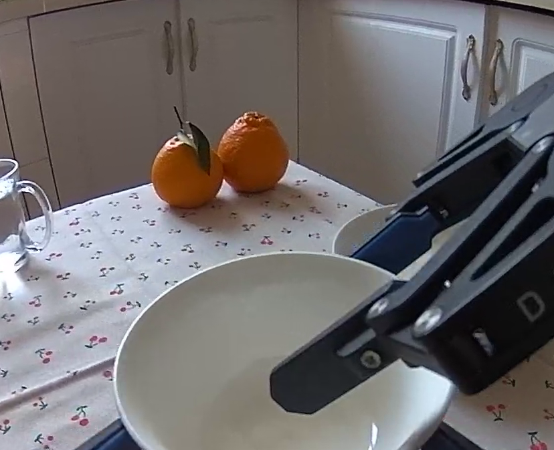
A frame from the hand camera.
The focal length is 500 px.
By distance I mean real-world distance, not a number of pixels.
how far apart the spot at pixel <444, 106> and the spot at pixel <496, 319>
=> 1091 mm
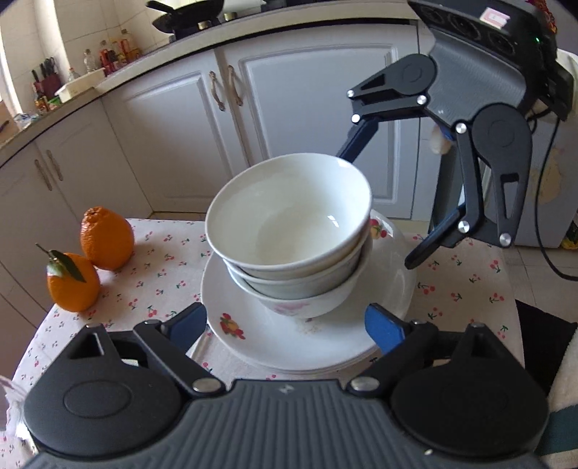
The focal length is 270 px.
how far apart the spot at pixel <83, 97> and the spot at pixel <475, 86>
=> 1231 mm
